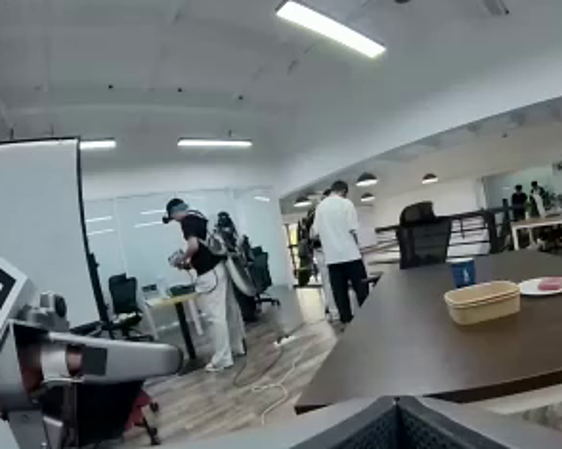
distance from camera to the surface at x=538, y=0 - 1.99 meters
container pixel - x=480, y=300
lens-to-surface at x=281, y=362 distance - 2.75 meters
